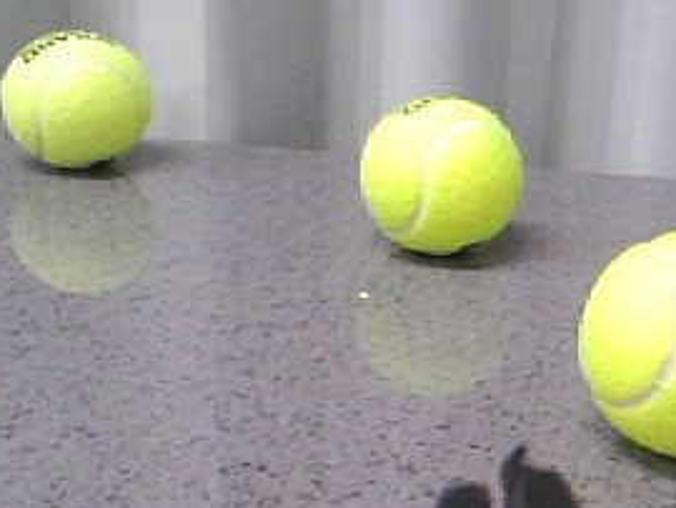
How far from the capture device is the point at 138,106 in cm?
61.5

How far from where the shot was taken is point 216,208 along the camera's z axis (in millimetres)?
567

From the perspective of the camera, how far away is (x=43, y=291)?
472 mm

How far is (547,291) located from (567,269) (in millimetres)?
30

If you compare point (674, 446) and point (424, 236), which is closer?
point (674, 446)

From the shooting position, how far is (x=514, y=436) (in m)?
0.368

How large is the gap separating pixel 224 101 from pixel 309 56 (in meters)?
0.056

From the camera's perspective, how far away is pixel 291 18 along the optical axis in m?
0.682

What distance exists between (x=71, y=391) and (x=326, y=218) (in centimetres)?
19.1

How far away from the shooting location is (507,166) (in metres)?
0.501

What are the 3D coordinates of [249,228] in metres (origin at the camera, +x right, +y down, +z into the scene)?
(-0.038, -0.011, 0.541)

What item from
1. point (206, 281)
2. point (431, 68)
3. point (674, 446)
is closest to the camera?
point (674, 446)

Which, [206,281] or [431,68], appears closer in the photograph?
[206,281]

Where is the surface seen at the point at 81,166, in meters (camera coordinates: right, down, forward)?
(-0.123, -0.043, 0.617)

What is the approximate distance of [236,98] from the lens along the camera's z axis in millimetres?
681

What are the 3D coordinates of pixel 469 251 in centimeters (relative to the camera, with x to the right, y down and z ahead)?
(5.6, -0.1, 52.0)

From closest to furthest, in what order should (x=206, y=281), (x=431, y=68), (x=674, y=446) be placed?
(x=674, y=446)
(x=206, y=281)
(x=431, y=68)

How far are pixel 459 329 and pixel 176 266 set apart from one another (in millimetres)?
121

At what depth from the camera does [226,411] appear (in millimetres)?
380

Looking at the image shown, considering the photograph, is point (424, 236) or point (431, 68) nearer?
point (424, 236)

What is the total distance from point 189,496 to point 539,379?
129 millimetres

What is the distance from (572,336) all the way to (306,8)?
0.312m

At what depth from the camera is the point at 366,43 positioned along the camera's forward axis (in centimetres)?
67.8
